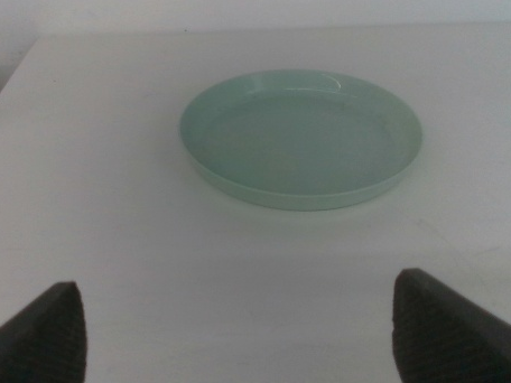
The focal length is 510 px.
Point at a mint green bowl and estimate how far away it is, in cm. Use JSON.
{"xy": [300, 137], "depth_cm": 41.5}
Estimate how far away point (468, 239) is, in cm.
31.9
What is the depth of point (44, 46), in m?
0.588
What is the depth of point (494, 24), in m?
0.609
